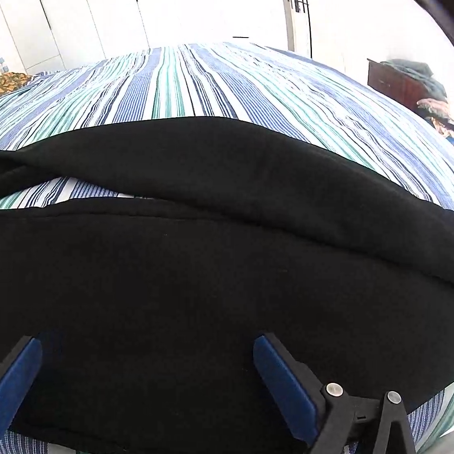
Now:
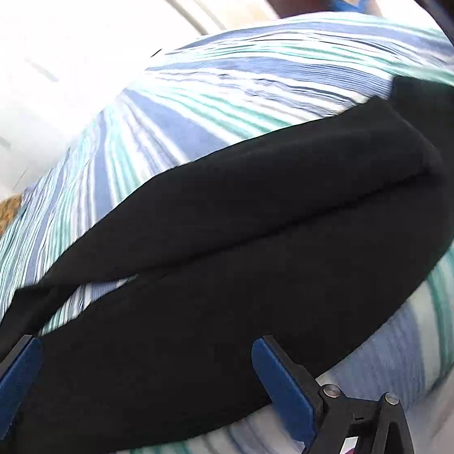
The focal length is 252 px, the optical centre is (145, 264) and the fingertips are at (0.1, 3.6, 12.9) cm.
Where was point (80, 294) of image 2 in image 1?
[55, 186]
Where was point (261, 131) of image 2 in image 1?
[345, 155]
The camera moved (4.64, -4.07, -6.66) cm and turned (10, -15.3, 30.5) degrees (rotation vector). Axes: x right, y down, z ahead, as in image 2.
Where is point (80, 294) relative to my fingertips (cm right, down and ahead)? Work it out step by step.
Same point in image 1: (55, 186)
Lens distortion: too large to triangulate
Estimated depth ≈ 32.8 cm
Right of the camera ≈ -8.8 cm
Down from the camera ≈ 4.1 cm
From the fingertips = (right, down, depth) − fingertips = (-8.8, 4.1, 32.8) − (0.1, 3.6, 12.9) = (-8.9, 0.5, 19.9) cm
Between the fingers? no
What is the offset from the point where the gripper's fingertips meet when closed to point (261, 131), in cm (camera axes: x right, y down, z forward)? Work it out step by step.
Same point in image 1: (345, 155)
Lens distortion: too large to triangulate
Estimated depth ≈ 21.2 cm
Right of the camera ≈ 11.9 cm
Down from the camera ≈ -13.6 cm
From the fingertips = (right, down, depth) − fingertips = (11.9, -13.6, 21.2) − (0.1, 3.6, 12.9) = (11.8, -17.2, 8.3) cm
Between the fingers? no
